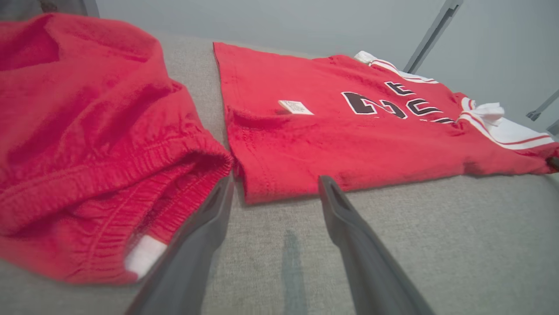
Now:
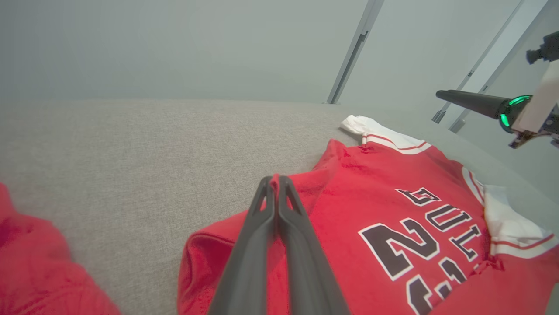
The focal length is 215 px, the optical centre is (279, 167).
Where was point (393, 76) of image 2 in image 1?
[480, 60]
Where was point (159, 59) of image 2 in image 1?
[248, 18]
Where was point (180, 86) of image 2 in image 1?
[260, 45]
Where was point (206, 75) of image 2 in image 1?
[285, 37]
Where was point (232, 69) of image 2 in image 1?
[308, 33]
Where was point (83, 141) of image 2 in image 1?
[203, 55]
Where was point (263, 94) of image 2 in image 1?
hidden
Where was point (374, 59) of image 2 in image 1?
[461, 38]
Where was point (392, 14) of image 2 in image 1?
out of view
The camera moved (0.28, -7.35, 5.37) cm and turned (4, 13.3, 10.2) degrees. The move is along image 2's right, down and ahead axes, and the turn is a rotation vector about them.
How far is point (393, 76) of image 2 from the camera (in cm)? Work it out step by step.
Same point in image 1: (480, 60)
Lens distortion: too large to triangulate
Estimated depth ≈ 92.3 cm
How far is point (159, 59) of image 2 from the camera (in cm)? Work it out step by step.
Same point in image 1: (248, 18)
Lens distortion: small
With the camera's turn undone = (248, 18) rotated by (-4, -13.3, -10.2) degrees = (171, 41)
Shift in y = 41 − 59 = -18 px
Pixels from centre = 41 − 167 = -126 px
Depth = (focal length × move down − pixels from centre × move ahead) / shift = (215 × (-7.35) − (-126) × 5.37) / (-18) = (-1580.25 − (-676.62)) / (-18) = -903.63 / (-18) = 50.2 cm
